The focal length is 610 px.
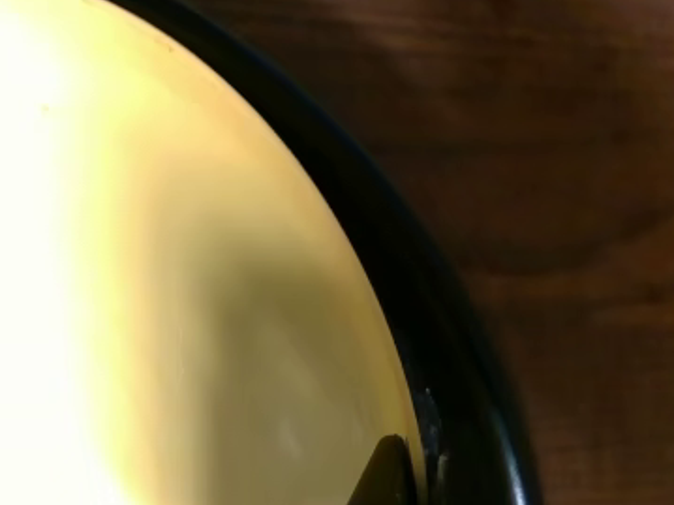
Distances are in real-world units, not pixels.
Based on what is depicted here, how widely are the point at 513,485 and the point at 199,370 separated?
0.298ft

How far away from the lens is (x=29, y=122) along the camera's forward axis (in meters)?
0.134

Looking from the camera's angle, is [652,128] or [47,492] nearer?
[47,492]

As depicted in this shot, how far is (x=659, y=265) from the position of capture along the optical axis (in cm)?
18.1

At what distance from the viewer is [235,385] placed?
12.7cm

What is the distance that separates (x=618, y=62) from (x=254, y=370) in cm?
14.8

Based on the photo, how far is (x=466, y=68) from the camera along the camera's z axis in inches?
7.09

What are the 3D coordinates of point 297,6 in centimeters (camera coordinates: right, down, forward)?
(-1.1, -7.0, 17.7)

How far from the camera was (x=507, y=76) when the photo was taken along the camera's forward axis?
181 mm

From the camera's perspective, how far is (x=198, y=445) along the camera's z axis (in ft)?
0.430

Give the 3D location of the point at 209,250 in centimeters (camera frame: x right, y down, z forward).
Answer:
(-2.5, 0.0, 12.7)

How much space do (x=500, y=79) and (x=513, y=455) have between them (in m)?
0.110

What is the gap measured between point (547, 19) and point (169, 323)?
0.469 feet

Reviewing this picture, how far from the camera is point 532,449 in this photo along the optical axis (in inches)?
6.71

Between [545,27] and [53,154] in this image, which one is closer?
[53,154]

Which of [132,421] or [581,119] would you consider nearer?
[132,421]

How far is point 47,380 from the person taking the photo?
142 mm

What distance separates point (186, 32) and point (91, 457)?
10.4 centimetres

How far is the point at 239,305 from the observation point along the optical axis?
12.5 cm

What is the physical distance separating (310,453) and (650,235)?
0.421 ft

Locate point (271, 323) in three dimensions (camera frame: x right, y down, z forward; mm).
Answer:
(-12, 14, 122)
